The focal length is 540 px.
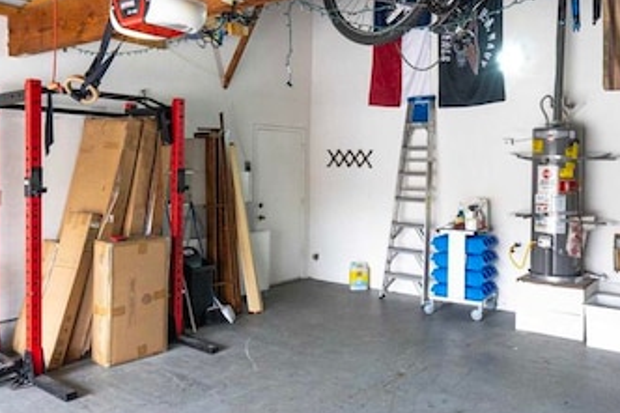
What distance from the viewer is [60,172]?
4906mm

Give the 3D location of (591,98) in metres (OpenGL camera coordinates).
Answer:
(2.53, 0.98, -4.47)

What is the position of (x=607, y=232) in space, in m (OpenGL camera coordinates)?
(2.66, -0.24, -4.46)

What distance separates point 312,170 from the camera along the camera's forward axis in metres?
6.89

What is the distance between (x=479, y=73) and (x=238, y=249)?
3048mm

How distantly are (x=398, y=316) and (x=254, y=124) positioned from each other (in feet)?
8.81

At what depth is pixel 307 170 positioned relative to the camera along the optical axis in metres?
6.88

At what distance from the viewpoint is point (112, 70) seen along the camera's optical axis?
5.09 metres

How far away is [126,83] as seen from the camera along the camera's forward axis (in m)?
5.17

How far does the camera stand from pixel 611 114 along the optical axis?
172 inches

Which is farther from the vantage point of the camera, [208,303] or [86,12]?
[208,303]

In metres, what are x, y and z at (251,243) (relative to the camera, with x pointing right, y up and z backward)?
(-0.59, -0.39, -6.02)

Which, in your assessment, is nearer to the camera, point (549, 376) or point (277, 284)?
point (549, 376)

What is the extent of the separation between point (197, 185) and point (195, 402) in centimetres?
266

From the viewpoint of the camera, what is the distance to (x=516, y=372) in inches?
147

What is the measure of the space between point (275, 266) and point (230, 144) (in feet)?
5.26

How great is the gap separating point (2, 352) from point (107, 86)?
2275 mm

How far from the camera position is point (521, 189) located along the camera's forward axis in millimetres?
5037

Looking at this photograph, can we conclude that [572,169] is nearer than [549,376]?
No

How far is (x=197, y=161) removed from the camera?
5.77 meters

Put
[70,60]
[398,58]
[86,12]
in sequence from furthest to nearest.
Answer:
1. [398,58]
2. [70,60]
3. [86,12]

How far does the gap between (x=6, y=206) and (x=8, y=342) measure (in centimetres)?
107

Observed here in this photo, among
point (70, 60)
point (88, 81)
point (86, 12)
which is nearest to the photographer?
point (88, 81)
